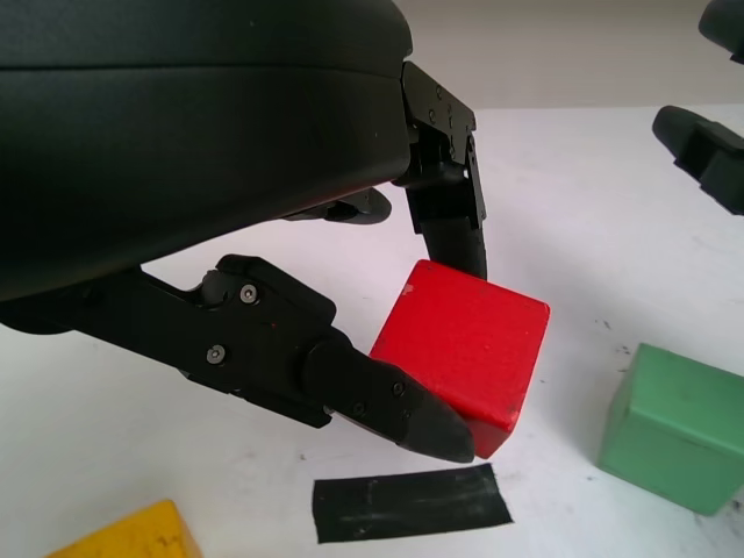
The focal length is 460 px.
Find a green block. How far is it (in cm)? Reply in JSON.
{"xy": [672, 442], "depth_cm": 17.8}
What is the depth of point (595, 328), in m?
0.280
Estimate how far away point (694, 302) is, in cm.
29.9
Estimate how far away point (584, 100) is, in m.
0.584
